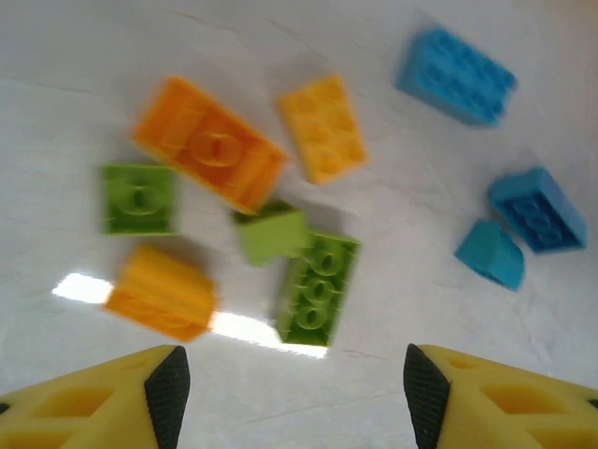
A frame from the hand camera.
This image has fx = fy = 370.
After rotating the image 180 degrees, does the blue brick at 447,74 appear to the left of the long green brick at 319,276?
Yes.
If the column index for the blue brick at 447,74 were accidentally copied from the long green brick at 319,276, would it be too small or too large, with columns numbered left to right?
Too small.
